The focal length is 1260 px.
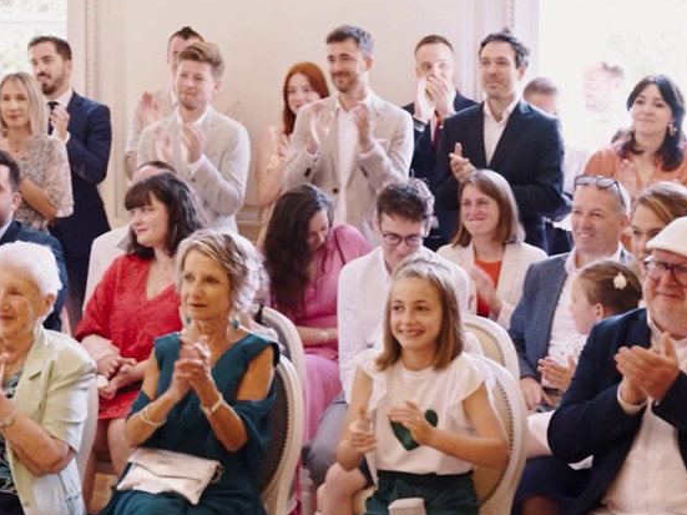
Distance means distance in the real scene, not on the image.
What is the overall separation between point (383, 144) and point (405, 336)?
7.30ft

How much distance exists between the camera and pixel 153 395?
3.30m

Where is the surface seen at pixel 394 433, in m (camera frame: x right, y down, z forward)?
(0.13, 0.44, 3.18)

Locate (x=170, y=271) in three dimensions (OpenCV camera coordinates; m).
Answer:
(-0.57, 0.05, 4.16)

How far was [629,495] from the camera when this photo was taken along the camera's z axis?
2.97 m

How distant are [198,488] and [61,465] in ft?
1.19

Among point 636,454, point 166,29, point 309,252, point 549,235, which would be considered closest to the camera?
point 636,454

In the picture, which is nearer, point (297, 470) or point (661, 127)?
point (297, 470)

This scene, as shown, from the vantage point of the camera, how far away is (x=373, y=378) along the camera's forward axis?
3254 mm

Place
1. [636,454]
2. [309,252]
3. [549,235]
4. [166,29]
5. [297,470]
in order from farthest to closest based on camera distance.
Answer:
[166,29] → [549,235] → [309,252] → [297,470] → [636,454]

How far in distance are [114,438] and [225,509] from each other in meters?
0.95

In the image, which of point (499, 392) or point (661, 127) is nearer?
point (499, 392)

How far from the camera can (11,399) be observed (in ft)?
10.5

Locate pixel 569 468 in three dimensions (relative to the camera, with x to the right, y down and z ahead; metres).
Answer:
(0.62, 0.58, 3.45)

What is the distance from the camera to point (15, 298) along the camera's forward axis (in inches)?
131

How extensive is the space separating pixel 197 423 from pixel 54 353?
425mm

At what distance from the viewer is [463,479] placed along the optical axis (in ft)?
10.3

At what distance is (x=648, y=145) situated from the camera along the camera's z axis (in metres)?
5.03

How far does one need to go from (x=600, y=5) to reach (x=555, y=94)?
34.6 inches

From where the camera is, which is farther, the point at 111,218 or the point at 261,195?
the point at 111,218

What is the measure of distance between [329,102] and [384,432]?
252 centimetres

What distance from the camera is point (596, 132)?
6.18m

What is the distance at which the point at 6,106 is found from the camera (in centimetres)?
560
